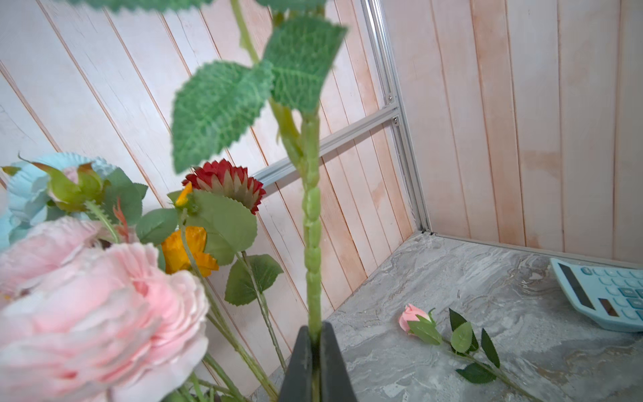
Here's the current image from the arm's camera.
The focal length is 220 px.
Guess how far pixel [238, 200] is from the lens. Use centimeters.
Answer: About 24.1 cm
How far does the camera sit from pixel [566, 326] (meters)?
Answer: About 0.357 m
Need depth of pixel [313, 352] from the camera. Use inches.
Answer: About 3.2 in
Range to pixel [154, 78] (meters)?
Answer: About 0.377 m
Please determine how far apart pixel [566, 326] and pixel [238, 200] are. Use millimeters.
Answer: About 530 mm
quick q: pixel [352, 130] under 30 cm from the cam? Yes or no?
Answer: No
